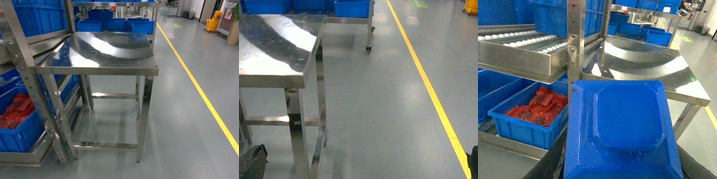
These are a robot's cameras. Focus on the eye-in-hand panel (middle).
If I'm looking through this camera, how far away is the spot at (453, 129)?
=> In camera coordinates, the spot at (453, 129) has a depth of 1.743 m.
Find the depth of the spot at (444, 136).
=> The spot at (444, 136) sits 1.674 m from the camera.
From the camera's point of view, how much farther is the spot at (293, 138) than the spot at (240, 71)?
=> Behind the spot at (240, 71), at a greater camera distance, sits the spot at (293, 138), by 0.103 m.
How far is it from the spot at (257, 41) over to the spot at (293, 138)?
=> As the crow flies, the spot at (257, 41) to the spot at (293, 138) is 0.361 m.
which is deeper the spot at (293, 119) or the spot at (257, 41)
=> When the spot at (293, 119) and the spot at (257, 41) are compared by camera distance, the farther is the spot at (257, 41).
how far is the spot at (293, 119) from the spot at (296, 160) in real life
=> distance from the spot at (296, 160) to the spot at (293, 119) is roughly 0.159 m
